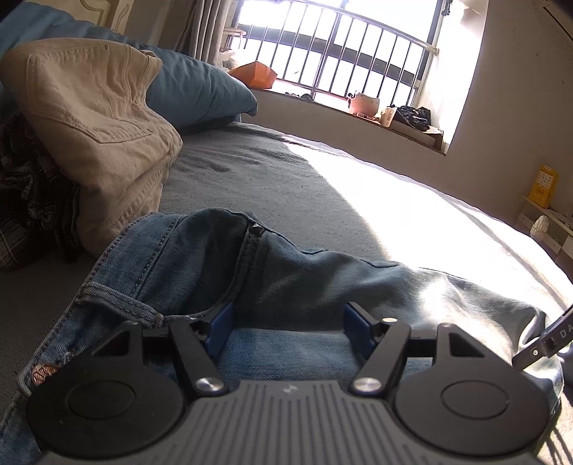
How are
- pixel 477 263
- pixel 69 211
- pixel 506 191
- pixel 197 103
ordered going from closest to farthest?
pixel 69 211, pixel 477 263, pixel 197 103, pixel 506 191

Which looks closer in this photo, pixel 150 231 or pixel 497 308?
pixel 150 231

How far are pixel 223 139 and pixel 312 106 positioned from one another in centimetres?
98.6

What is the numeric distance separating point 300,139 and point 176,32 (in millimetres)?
977

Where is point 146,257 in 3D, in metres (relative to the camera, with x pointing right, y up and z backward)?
(-0.086, -0.007, -0.146)

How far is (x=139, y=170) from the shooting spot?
0.600 ft

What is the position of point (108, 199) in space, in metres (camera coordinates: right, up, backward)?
(-0.116, 0.030, -0.143)

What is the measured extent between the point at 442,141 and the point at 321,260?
1.626 m

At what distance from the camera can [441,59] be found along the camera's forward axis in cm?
144.6

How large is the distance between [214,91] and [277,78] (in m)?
1.695

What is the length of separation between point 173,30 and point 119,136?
1318 mm

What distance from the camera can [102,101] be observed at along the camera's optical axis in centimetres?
17.9

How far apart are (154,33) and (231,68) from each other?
0.614 metres

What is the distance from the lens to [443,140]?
1355 millimetres

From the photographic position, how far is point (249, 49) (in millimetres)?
1740

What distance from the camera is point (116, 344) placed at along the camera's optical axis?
7.3 cm

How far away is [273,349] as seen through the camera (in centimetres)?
13.7

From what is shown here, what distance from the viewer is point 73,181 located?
128mm

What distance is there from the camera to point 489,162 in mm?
1230

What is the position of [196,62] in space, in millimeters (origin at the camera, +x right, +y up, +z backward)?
(-206, 409, -472)

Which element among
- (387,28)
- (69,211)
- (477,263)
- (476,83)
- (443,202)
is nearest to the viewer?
(69,211)

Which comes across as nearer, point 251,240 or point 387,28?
point 251,240

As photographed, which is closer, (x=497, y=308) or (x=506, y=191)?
(x=497, y=308)
